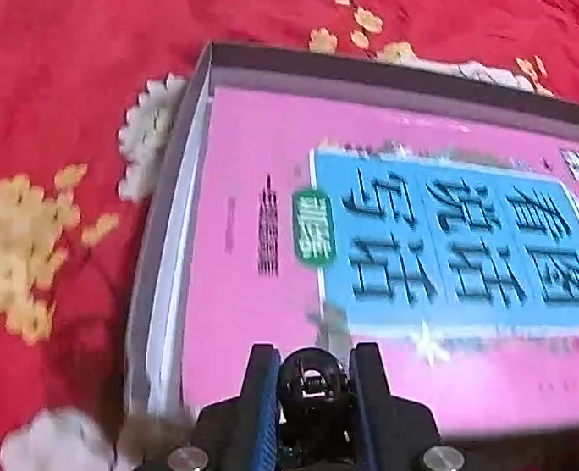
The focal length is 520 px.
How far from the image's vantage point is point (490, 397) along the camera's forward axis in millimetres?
203

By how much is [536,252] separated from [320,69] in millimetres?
168

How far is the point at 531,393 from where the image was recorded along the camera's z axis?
0.21 m

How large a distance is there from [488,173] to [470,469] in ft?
0.84

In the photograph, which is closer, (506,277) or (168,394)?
(168,394)

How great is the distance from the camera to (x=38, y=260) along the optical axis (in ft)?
0.72

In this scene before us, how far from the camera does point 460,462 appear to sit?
73mm

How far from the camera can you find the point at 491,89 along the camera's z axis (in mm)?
320

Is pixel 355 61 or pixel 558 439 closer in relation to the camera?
pixel 558 439

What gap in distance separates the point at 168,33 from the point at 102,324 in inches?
8.70

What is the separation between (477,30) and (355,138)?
0.22m

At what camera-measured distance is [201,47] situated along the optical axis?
1.064 ft

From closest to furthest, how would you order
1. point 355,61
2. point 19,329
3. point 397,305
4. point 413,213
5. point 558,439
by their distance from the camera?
point 558,439, point 19,329, point 397,305, point 413,213, point 355,61

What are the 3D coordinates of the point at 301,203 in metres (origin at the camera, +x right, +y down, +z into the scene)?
(0.006, -0.016, 0.259)

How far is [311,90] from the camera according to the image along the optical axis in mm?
315

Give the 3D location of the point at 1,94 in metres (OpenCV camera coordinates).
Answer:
(-0.175, -0.083, 0.271)

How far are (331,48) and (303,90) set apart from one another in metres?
0.06

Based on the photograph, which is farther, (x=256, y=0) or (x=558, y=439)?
(x=256, y=0)

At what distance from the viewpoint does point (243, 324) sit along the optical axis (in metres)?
0.21

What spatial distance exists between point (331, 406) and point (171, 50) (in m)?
0.28

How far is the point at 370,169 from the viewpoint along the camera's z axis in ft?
0.93

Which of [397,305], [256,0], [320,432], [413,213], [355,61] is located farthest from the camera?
[256,0]

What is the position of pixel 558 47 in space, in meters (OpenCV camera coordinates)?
(0.268, -0.189, 0.448)
